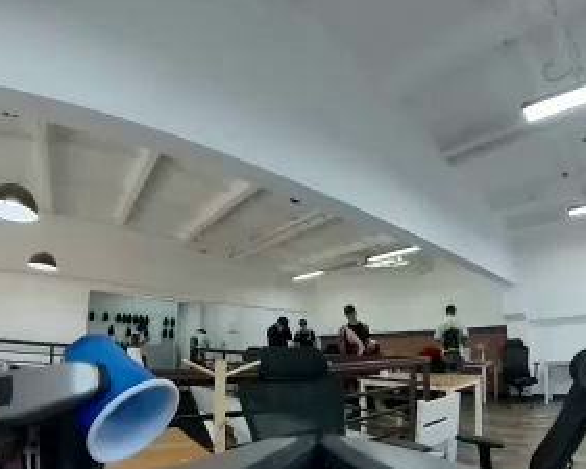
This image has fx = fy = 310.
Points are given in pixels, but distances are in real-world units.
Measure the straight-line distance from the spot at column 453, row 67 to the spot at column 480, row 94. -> 1.6 feet
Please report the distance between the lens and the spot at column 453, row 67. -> 8.9 feet
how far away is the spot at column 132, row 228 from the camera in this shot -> 23.9 feet
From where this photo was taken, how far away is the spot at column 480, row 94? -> 9.6 feet
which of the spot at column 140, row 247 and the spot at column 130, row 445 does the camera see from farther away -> the spot at column 140, row 247
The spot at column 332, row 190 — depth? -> 7.5 feet
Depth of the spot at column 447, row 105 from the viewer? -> 10.4 feet
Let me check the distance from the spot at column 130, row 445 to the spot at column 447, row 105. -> 12.5 feet
